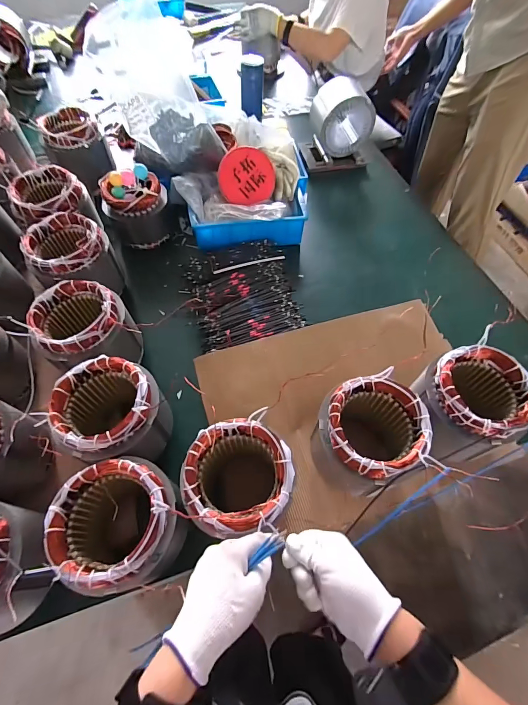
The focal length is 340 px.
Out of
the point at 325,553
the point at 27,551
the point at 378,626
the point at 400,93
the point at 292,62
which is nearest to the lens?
the point at 378,626

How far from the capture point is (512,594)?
1.253m

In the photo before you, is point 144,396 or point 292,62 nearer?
point 144,396

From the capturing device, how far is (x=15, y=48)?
1315 millimetres

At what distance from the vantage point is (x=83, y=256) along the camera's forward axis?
2.174ft

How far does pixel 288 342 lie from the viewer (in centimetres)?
66.2

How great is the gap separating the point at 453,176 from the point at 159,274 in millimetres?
1352

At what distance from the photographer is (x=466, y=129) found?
49.83 inches

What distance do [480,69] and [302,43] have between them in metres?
0.648

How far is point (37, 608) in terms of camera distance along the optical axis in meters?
0.481

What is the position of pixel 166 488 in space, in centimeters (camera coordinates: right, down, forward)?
(-13.1, 18.3, 45.7)

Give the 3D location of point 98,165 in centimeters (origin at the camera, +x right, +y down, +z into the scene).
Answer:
(-46.1, -52.1, 94.7)

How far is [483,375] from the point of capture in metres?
0.568

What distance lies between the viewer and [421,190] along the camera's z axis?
163.7cm

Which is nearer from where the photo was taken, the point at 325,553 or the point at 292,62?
the point at 325,553

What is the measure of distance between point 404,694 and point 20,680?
4.271 feet

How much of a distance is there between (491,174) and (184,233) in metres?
1.080

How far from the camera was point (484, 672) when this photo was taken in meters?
0.934

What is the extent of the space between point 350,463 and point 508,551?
1353 mm

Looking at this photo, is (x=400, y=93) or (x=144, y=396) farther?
(x=400, y=93)

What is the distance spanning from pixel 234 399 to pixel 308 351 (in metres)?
0.171

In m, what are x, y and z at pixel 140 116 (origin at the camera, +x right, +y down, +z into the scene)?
(-0.274, -0.521, 0.753)

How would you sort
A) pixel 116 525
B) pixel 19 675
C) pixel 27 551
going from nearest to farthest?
pixel 27 551 < pixel 116 525 < pixel 19 675
